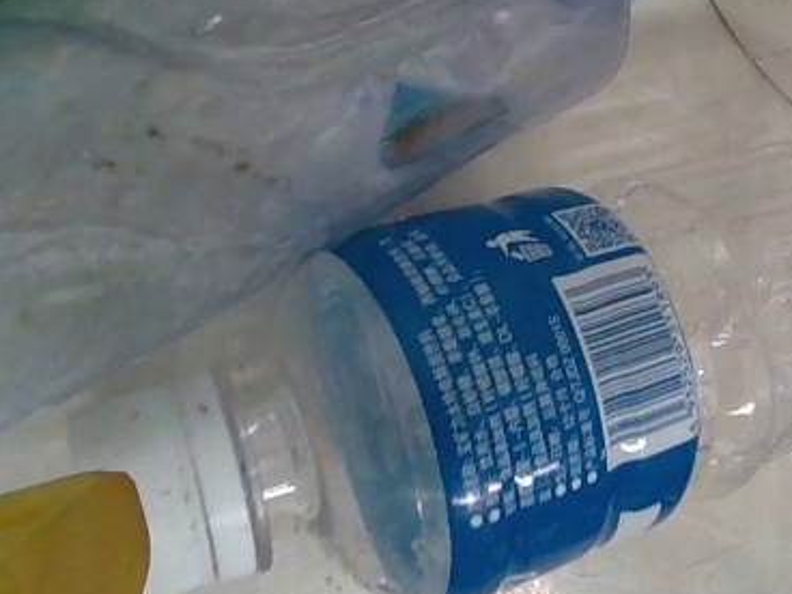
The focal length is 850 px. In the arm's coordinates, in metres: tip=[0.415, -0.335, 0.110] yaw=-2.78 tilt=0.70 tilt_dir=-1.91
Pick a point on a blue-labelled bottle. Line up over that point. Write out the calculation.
Blue-labelled bottle: pixel (536, 412)
Spot straight below the gripper: (429, 474)
Error right in the image ≈ 0.015 m
Error up in the image ≈ 0.007 m
Image right, in the arm's axes = (cos(yaw), sin(yaw)) = (cos(-2.78), sin(-2.78)) = (-0.935, -0.354)
Image up, in the arm's axes = (-sin(yaw), cos(yaw)) = (0.354, -0.935)
Move = error right * image right + error up * image up = 0.015 * (-0.935, -0.354) + 0.007 * (0.354, -0.935) = (-0.012, -0.012) m
New position = tip + move = (0.415, -0.335) + (-0.012, -0.012) = (0.403, -0.347) m
Length of the move = sqrt((-0.012)^2 + (-0.012)^2) = 0.017 m
Lined up before the move (within 0.02 m)? 0.017 < 0.02, so yes
